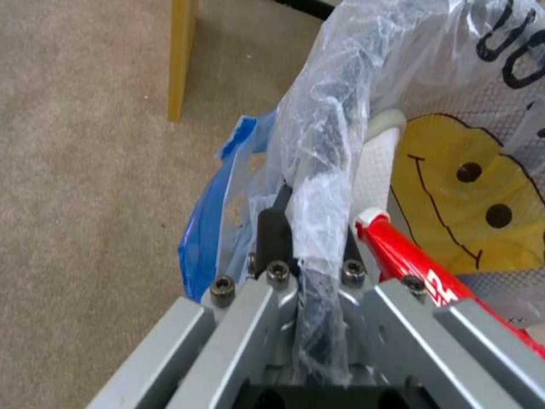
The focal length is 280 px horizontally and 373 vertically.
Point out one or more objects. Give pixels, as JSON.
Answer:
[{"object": "trash bin", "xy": [340, 114]}]

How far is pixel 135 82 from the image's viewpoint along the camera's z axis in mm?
630

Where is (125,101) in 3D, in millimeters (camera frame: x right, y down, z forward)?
(-315, -165, 593)

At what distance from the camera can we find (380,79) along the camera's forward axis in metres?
0.137

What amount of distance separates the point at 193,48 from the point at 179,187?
1.235ft

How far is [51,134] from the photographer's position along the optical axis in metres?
0.502

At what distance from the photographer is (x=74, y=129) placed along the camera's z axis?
0.522 m

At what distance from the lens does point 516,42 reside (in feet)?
0.464

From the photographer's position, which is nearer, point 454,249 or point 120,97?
point 454,249

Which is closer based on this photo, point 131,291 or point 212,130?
point 131,291

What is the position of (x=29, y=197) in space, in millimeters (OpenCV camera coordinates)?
(-389, -8, 438)

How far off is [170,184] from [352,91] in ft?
1.545

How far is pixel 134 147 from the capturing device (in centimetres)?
54.4

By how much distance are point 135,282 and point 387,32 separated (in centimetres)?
42.7

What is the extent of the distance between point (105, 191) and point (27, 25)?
402 millimetres

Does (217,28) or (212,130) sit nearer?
(212,130)

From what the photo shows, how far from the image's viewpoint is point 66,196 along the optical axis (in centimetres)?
45.8

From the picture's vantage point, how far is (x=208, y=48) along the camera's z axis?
2.565 feet
